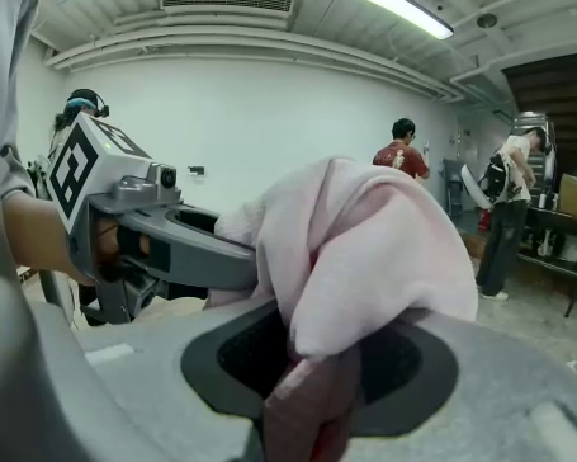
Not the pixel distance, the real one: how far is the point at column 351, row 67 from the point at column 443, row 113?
It's about 215.0 centimeters.

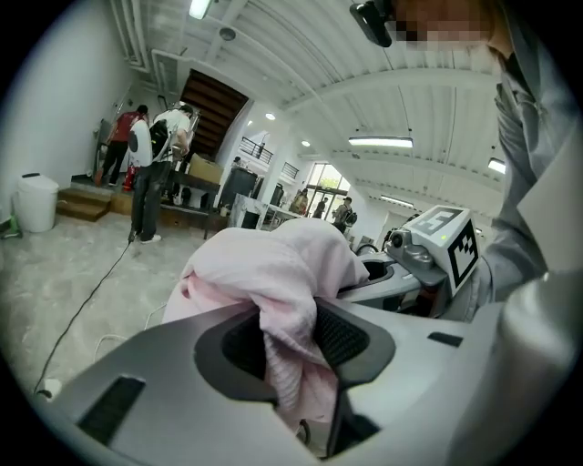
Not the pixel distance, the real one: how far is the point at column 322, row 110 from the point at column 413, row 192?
It's about 370.9 centimeters.

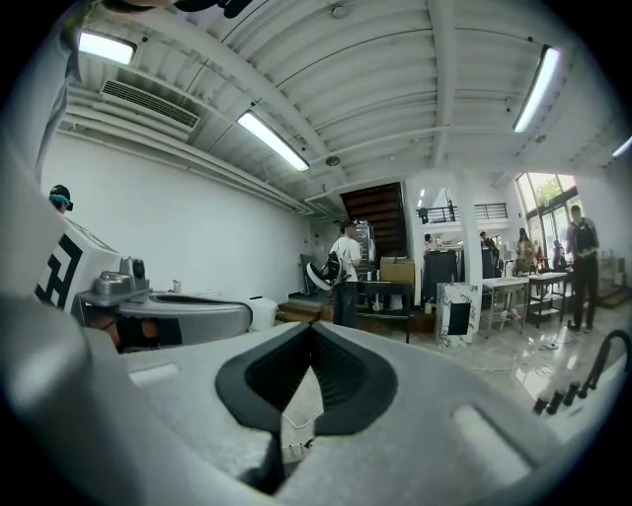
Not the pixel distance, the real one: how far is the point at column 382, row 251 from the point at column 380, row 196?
It's about 152.9 centimeters.

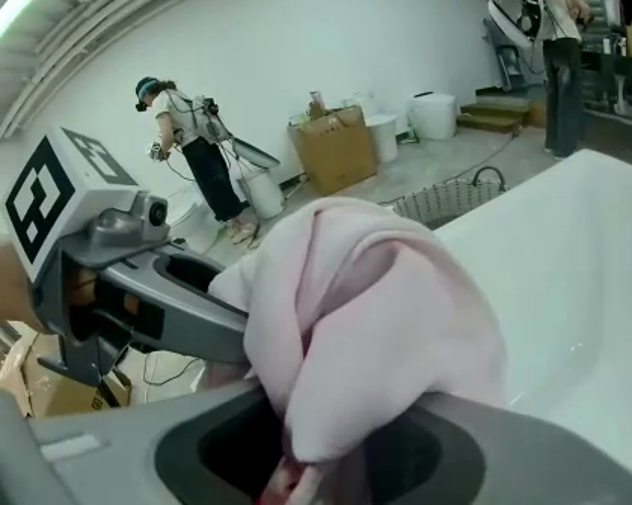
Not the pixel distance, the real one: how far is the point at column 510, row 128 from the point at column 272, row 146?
It's about 271.0 centimeters.

